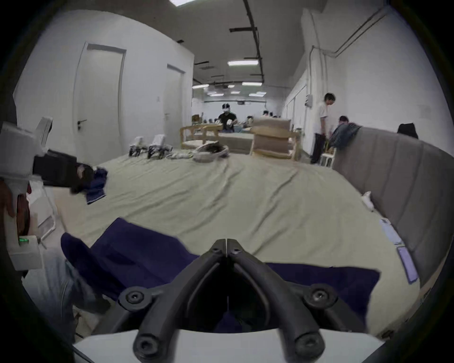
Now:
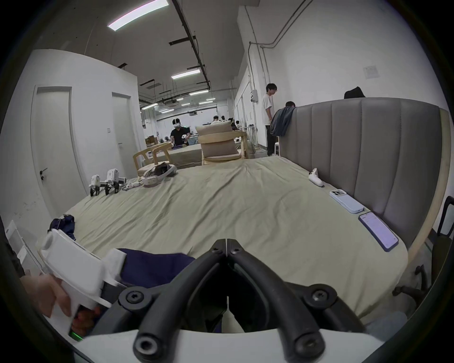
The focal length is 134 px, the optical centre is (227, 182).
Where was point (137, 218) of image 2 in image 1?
[189, 192]
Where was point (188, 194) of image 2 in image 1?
[248, 181]
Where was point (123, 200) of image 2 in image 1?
[169, 168]
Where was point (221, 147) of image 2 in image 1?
[273, 143]
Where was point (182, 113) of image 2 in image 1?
[230, 100]
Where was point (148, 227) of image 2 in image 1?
[205, 205]
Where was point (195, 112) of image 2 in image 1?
[243, 102]
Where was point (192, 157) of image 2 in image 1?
[239, 145]
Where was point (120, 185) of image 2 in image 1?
[166, 152]
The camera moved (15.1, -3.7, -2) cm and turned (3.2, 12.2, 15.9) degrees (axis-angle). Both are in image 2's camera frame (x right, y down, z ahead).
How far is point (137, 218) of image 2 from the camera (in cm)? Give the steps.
Match in image 1: (189, 192)
Lens distortion: too large to triangulate
Depth ≈ 46.2 cm
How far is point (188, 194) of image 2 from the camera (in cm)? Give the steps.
Match in image 1: (248, 181)
Lens distortion: small
Corrected for the turn = (248, 181) rotated by (-3.2, -12.2, -15.9) degrees = (220, 187)
Disparity in x = 220 − 188 = 32 px
Pixels from centre = 220 − 227 = -7 px
Depth = (focal length × move right − pixels from centre × move ahead) ÷ disparity = (134 × 15.1 − (-7) × (-2)) ÷ 32 = (2023.4 − 14) ÷ 32 = 2009.4 ÷ 32 = 62.8 cm
